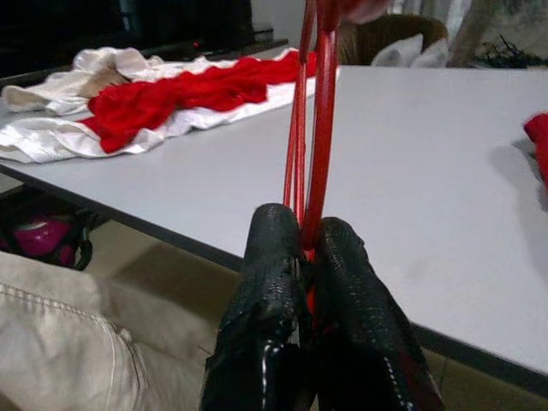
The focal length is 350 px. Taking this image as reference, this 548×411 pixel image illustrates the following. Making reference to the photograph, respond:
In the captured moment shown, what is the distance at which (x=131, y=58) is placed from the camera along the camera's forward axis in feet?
2.332

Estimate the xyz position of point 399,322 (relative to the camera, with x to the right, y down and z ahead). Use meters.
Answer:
(0.023, 0.022, 0.062)

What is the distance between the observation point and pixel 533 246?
0.241m

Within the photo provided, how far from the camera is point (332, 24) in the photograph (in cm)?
7.3

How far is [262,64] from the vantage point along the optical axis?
0.743 meters

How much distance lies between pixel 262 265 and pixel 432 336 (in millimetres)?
166

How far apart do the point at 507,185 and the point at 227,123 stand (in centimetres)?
36.1

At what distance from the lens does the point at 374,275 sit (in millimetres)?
71

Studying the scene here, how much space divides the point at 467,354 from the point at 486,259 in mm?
77

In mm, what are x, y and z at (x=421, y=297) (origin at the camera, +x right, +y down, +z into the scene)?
(91, 58, 210)

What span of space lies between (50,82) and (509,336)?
780 mm

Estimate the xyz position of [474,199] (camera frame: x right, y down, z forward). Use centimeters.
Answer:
(17.4, -0.2, 29.6)

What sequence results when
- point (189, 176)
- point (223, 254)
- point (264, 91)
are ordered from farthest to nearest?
point (264, 91) → point (189, 176) → point (223, 254)

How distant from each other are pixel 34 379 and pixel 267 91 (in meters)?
0.485

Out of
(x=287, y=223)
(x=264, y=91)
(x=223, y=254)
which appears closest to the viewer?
(x=287, y=223)

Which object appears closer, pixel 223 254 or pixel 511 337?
pixel 511 337

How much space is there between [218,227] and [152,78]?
53.8 centimetres

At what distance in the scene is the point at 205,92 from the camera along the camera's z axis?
1.768 feet

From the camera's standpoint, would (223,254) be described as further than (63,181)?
No

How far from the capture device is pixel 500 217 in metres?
0.271

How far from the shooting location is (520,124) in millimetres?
425

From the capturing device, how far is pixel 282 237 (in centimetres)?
7.6

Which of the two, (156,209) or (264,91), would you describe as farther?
(264,91)
